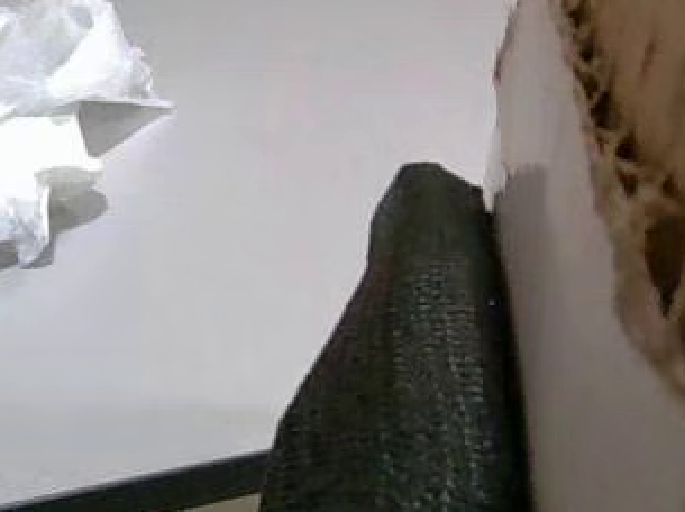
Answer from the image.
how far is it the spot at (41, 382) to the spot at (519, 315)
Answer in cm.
Looks like 22.6 centimeters.
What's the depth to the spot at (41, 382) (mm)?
267 millimeters from the camera.
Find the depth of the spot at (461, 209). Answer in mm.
The camera is 79 millimeters from the spot at (461, 209).
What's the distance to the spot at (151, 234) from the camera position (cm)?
Its depth is about 32.7 centimeters.
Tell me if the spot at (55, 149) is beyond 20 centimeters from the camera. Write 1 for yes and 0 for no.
1
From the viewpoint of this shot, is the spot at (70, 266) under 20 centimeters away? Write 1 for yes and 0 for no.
0
